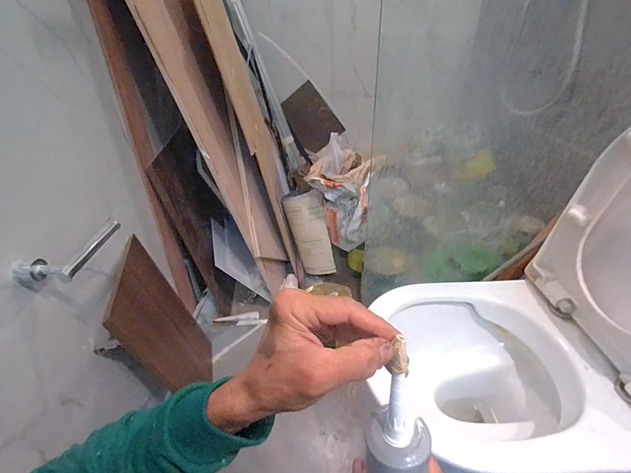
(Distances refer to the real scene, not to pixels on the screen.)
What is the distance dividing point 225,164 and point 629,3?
3.501 ft

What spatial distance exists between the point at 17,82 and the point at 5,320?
0.40 m

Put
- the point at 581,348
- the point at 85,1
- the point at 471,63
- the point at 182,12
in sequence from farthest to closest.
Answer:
1. the point at 471,63
2. the point at 182,12
3. the point at 85,1
4. the point at 581,348

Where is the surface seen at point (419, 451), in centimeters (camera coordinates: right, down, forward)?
(8.0, 16.6, 24.9)

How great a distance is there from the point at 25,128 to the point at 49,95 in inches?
4.28

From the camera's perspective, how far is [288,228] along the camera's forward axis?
50.11 inches

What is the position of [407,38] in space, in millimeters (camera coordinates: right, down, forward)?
(409, -876, 1426)

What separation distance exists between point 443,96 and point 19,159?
1534mm

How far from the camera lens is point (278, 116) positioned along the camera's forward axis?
1.52 meters

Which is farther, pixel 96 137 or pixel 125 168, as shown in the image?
pixel 125 168

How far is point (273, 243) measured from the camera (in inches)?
46.17

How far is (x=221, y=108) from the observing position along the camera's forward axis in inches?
41.27

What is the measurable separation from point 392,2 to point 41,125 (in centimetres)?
138.5

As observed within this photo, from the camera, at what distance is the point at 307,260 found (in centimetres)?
131.1

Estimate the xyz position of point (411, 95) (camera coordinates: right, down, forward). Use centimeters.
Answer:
(44.6, -66.0, 150.7)

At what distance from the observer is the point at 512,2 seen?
1.05m

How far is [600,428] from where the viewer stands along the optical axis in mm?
496

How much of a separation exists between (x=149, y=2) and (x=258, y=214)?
626mm

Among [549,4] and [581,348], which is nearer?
[581,348]

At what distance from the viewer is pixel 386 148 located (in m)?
1.55

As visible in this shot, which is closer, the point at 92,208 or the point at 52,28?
the point at 52,28

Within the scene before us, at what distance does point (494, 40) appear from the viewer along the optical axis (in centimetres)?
119.0

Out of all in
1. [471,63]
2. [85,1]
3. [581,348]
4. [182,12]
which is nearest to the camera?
[581,348]
